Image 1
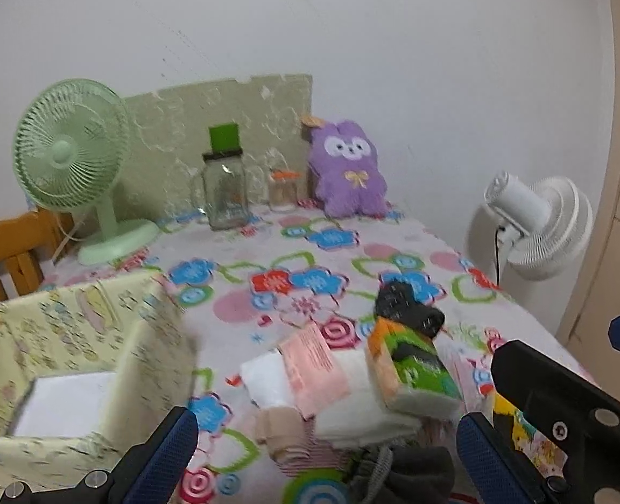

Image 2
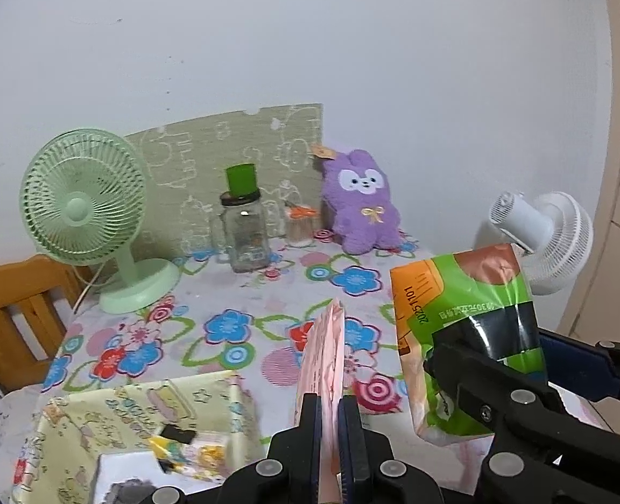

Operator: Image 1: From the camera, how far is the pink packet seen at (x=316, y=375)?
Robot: Approx. 0.23 meters.
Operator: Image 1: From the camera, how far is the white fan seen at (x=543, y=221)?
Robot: Approx. 0.63 meters.
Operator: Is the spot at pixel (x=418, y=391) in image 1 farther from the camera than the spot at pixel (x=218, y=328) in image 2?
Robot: No.
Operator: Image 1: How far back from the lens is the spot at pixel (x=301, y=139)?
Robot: Approx. 0.67 meters.
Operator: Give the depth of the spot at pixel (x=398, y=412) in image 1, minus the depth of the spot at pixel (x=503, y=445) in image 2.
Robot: 0.13 meters.
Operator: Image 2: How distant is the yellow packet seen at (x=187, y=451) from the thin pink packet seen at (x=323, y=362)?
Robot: Approx. 0.17 meters.
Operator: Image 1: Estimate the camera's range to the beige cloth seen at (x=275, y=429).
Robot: Approx. 0.19 meters.
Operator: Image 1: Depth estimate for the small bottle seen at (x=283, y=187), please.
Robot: Approx. 0.62 meters.
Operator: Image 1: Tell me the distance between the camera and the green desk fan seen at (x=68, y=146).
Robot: Approx. 0.37 meters.
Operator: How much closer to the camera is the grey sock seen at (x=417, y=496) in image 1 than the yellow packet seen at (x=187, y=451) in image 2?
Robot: 0.09 meters.
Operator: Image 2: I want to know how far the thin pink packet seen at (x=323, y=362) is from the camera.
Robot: Approx. 0.13 meters.
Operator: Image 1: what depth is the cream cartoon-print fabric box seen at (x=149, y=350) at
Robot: Approx. 0.17 meters.
